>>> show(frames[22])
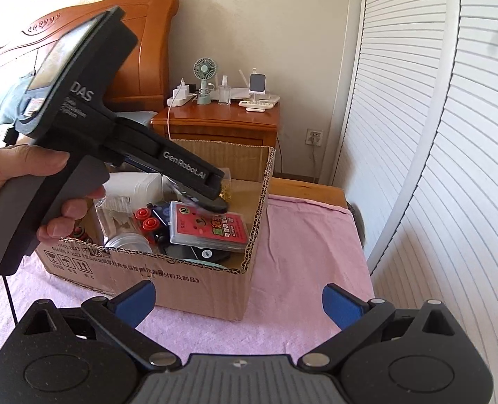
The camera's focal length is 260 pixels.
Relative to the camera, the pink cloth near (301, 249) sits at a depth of 12.4 inches.
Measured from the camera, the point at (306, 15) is 37.7 inches away.
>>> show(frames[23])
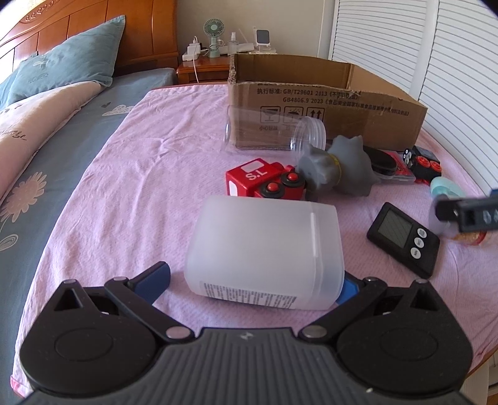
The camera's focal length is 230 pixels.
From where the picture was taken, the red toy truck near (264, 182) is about 6.9 inches away.
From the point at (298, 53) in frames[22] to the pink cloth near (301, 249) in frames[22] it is 42.9 inches.
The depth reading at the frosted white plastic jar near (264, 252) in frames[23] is 4.5 inches.
